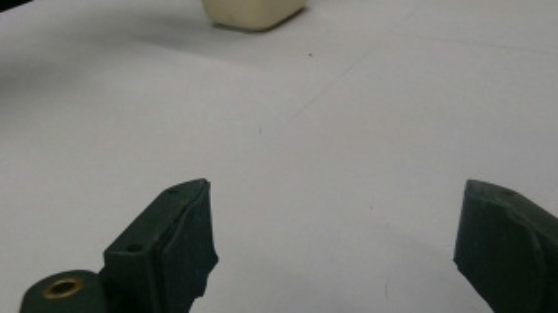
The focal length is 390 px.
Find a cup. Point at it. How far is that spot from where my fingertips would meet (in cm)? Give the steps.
Where the fingertips would meet: at (334, 226), depth ≈ 11.2 cm
Cup: at (254, 4), depth ≈ 31.3 cm
Forward = object depth - fingertip depth = 31.3 - 11.2 = 20.1 cm
Right of the fingertips ≈ -4.7 cm
Down from the fingertips ≈ -16.4 cm
Straight-line distance = √(forward² + right² + down²) = √(20.1² + (-4.7)² + (-16.4)²) = 26.4 cm
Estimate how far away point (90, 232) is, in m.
0.187
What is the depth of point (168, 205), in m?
0.086
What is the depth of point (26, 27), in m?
0.434
